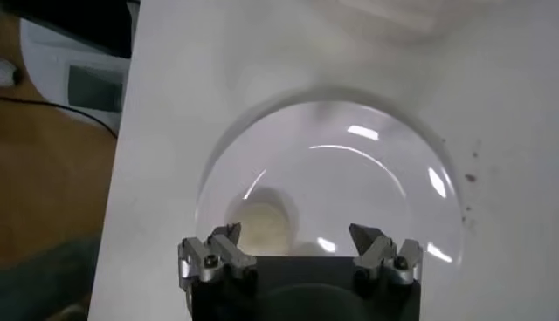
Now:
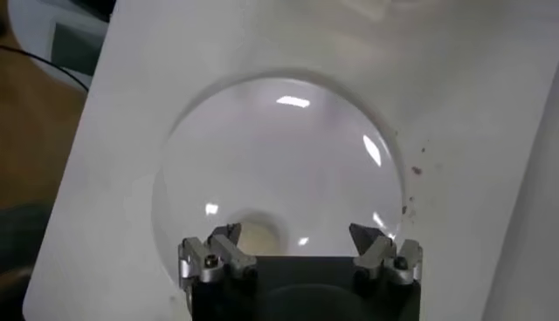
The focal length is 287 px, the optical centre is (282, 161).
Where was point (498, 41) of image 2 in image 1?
[545, 25]
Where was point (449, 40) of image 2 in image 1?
[489, 33]
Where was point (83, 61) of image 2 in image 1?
[99, 98]
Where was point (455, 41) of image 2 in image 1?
[496, 33]
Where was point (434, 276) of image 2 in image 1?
[505, 290]
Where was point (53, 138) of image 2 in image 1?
[78, 175]
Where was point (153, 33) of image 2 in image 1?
[175, 71]
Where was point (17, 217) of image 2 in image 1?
[55, 259]
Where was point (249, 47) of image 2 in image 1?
[276, 71]
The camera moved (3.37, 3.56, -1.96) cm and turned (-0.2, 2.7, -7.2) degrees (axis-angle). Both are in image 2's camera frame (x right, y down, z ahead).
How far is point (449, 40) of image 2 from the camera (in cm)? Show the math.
Match in image 1: (489, 33)
Lens distortion: small
Without the rotation = (489, 33) rotated by (0.2, -2.7, 7.2) degrees = (483, 61)
Disparity in x = 483 - 449 = 34 px
Pixels from centre = 483 - 282 = 201 px
Depth = (focal length × move right - pixels from centre × move ahead) / disparity = (287 × 3.37 - 201 × (-1.96)) / 34 = (967.19 - (-393.96)) / 34 = 1361.15 / 34 = 40.0 cm
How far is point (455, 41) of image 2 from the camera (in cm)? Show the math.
Match in image 1: (496, 33)
Lens distortion: small
Without the rotation = (496, 33) rotated by (0.2, -2.7, 7.2) degrees = (490, 62)
Disparity in x = 490 - 455 = 35 px
Pixels from centre = 490 - 282 = 208 px
Depth = (focal length × move right - pixels from centre × move ahead) / disparity = (287 × 3.37 - 208 × (-1.96)) / 35 = (967.19 - (-407.68)) / 35 = 1374.87 / 35 = 39.3 cm
